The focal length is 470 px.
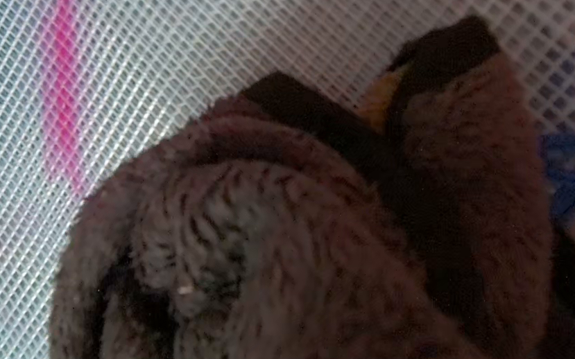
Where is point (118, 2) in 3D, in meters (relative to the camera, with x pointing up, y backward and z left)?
(0.043, -0.119, 0.044)

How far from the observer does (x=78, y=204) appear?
129 millimetres

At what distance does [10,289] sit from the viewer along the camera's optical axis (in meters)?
0.137

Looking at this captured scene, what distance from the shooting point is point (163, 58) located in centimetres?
11.7

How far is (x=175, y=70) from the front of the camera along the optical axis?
116mm

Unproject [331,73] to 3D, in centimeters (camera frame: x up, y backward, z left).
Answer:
(2.3, -10.6, -1.0)

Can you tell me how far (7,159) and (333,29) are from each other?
99mm

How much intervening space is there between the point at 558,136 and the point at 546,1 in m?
0.026

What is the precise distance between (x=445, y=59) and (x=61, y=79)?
10.0 centimetres

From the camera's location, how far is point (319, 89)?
107 mm

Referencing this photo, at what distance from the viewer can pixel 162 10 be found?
0.379 feet

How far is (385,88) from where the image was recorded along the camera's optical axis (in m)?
0.093

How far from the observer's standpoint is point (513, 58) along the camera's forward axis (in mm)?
94

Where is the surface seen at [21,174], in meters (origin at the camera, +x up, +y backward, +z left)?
(0.002, -0.133, 0.075)

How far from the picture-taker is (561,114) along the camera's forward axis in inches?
3.68
